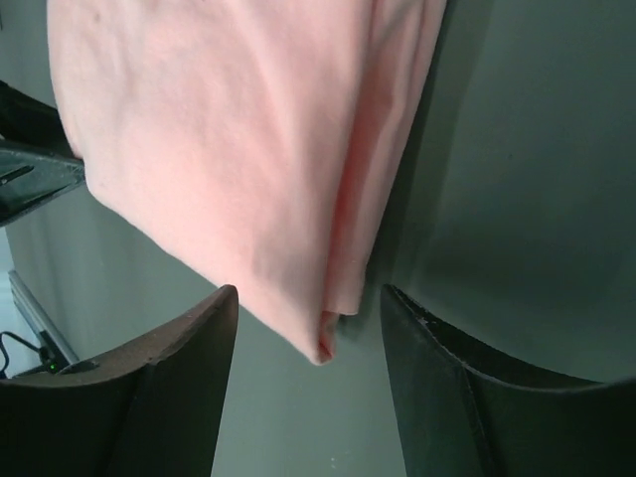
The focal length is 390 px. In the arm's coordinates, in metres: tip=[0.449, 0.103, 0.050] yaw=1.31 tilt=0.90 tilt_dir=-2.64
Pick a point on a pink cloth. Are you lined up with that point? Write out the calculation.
Pink cloth: pixel (239, 126)
Going straight down, the gripper lands at: (312, 292)
Offset right in the image ≈ -0.034 m
Offset up in the image ≈ 0.061 m
Image right, in the arm's axes = (cos(yaw), sin(yaw)) = (cos(1.31), sin(1.31)) = (0.258, 0.966)
Image up, in the arm's axes = (-sin(yaw), cos(yaw)) = (-0.966, 0.258)
Move = offset right × image right + offset up × image up = -0.034 × (0.258, 0.966) + 0.061 × (-0.966, 0.258) = (-0.068, -0.017) m
Target = tip + move = (0.449, 0.103) + (-0.068, -0.017) = (0.381, 0.086) m
Distance to move = √((-0.068)² + (-0.017)²) = 0.070 m
Lined up (within 0.02 m)? 0.070 ≥ 0.02, so no
